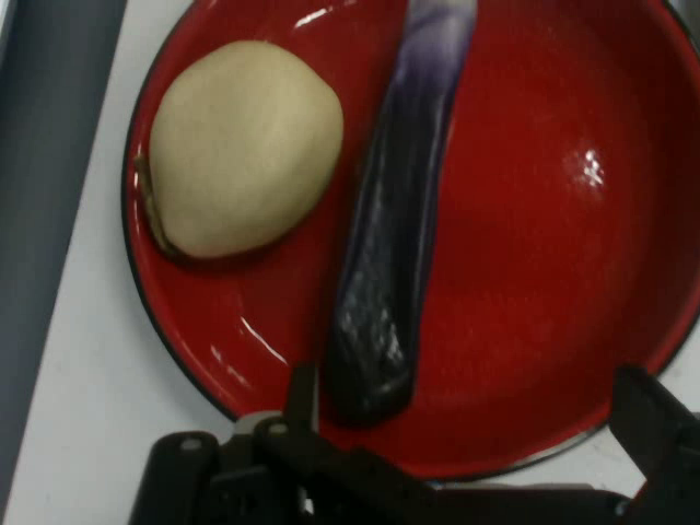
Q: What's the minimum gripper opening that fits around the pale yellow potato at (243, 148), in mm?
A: Just about 72mm.
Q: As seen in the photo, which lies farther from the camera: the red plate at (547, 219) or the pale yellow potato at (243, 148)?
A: The red plate, I'd say.
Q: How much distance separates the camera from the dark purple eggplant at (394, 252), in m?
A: I'd say 0.258m.
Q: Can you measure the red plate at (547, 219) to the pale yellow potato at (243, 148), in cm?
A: Just about 13.4cm.
